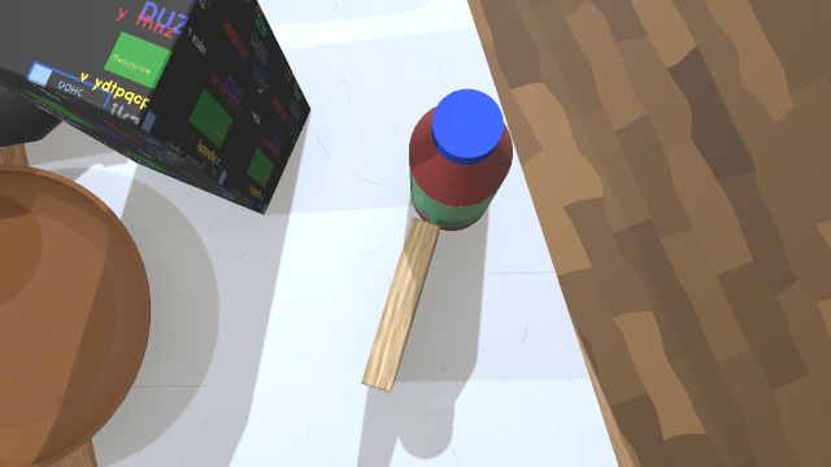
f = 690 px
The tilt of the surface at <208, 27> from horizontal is 90°.
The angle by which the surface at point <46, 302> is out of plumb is 90°.
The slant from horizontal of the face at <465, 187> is 68°.
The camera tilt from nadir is 8°.
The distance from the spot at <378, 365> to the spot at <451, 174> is 0.11 metres.
